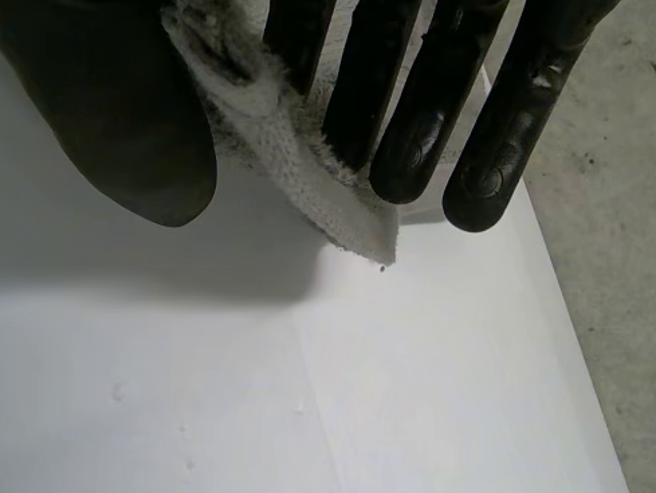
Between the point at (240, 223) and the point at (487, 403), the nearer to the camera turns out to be the point at (240, 223).
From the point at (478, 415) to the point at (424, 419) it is 72 mm.
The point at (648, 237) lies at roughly 587 mm from the camera.
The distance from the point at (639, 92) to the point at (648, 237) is 160 mm.
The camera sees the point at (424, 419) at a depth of 232 mm.
